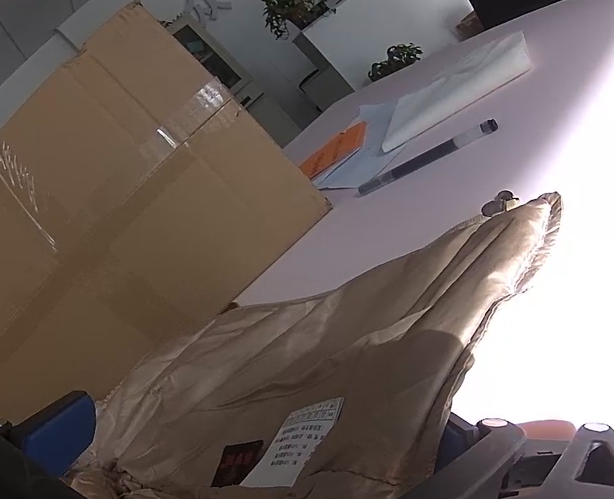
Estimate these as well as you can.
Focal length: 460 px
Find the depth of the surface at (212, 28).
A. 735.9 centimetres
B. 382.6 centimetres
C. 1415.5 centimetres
B.
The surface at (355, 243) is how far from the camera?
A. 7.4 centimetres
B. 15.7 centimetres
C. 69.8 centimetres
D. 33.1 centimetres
D.
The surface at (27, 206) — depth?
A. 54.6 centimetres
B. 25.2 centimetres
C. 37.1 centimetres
C.
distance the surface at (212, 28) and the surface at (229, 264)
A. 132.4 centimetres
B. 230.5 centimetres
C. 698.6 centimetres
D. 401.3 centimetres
D.
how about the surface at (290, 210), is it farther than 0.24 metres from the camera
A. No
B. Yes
B.
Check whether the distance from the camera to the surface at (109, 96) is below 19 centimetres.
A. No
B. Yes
A.
